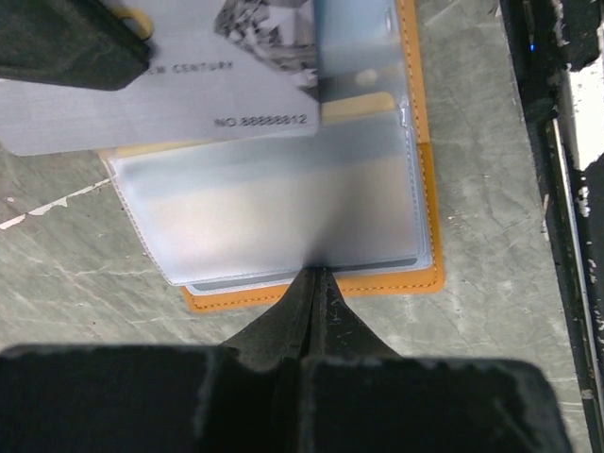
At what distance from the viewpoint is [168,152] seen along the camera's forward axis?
0.13 m

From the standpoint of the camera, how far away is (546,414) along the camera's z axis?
2.9cm

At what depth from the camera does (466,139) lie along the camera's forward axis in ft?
0.38

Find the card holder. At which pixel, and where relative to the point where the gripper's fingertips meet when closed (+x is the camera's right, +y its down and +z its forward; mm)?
(430, 216), offset (36, -22, -18)

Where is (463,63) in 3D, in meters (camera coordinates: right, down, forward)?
(0.044, -0.044, 0.107)

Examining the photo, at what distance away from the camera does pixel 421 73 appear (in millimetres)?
110

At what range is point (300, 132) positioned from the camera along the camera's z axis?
116 millimetres

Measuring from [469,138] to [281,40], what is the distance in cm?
6.0

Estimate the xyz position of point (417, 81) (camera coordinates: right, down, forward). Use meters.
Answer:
(0.032, -0.040, 0.111)

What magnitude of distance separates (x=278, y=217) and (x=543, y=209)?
8.5cm

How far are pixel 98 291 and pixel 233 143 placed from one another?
0.12 metres

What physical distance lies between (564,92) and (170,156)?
11.5cm

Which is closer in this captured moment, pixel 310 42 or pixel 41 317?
pixel 310 42

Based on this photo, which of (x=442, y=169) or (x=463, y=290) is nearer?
(x=442, y=169)

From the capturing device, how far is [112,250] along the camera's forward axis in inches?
7.12

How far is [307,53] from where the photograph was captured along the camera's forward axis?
0.10 metres

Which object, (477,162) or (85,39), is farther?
(477,162)

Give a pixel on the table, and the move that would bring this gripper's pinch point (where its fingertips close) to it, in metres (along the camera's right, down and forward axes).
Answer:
[41,275], offset (-0.130, 0.005, 0.054)

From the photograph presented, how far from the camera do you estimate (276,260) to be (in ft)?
0.47
